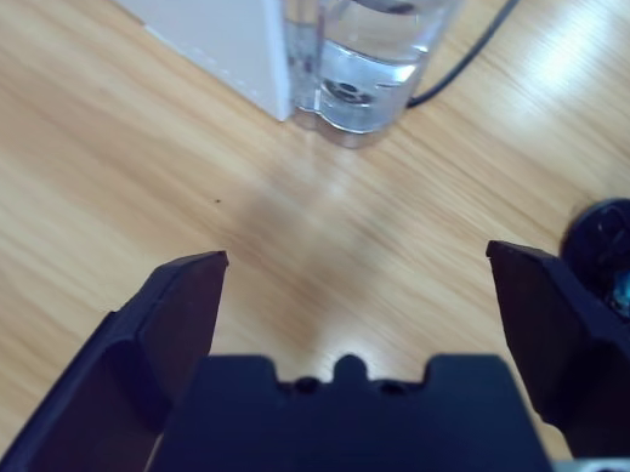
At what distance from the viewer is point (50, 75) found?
0.28 meters

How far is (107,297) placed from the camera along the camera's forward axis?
0.25m

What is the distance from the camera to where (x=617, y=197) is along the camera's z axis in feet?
0.90

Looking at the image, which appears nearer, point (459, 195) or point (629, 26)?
point (459, 195)

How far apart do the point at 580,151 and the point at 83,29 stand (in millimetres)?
392

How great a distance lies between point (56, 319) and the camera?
0.25 meters

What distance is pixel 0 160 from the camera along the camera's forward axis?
0.883ft

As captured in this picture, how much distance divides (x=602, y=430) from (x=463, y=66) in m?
0.29

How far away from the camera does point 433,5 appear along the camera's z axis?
0.15 m

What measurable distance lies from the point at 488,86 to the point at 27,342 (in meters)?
0.38

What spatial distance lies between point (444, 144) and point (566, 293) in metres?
0.22

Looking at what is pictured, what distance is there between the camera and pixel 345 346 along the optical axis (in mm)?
250

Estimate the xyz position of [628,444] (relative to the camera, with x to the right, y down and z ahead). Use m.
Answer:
(0.057, 0.038, 0.057)

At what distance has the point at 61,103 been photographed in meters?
0.28

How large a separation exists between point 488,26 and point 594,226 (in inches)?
7.19

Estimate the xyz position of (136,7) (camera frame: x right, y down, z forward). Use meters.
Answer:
(-0.121, -0.155, 0.271)

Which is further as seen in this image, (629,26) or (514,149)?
(629,26)

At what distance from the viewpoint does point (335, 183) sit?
272 millimetres

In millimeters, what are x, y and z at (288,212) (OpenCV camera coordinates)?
(-19, -16, 267)

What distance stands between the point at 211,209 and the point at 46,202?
109mm
